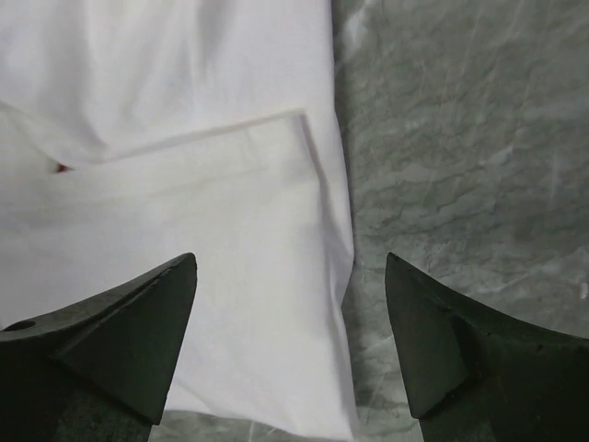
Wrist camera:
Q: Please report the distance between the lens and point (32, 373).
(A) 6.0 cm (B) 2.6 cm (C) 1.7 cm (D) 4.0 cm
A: A
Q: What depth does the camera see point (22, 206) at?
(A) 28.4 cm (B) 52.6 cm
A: A
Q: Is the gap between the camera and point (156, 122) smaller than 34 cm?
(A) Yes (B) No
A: A
